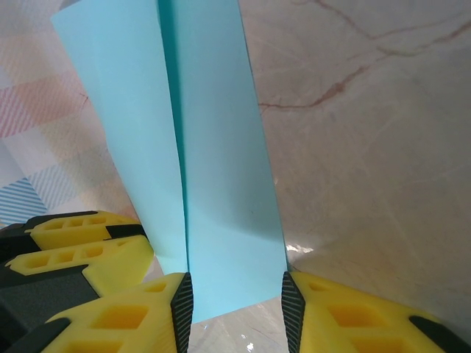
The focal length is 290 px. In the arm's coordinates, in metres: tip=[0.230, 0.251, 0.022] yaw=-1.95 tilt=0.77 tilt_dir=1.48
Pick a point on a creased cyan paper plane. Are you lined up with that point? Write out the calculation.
Creased cyan paper plane: at (163, 66)
Going straight down, the gripper lands at: (261, 261)
Error right in the picture ≈ -0.039 m
Error up in the picture ≈ 0.059 m
Picture right, in the arm's axes = (cos(yaw), sin(yaw)) = (cos(-1.95), sin(-1.95)) = (-0.370, -0.929)
Picture up, in the arm's axes = (-sin(yaw), cos(yaw)) = (0.929, -0.370)
Move = error right × picture right + error up × picture up = -0.039 × (-0.370, -0.929) + 0.059 × (0.929, -0.370) = (0.069, 0.014) m
Target = tip + move = (0.230, 0.251) + (0.069, 0.014) = (0.299, 0.265) m
Distance to move = √(0.069² + 0.014²) = 0.070 m
Lined up (within 0.02 m)? 0.070 ≥ 0.02, so no
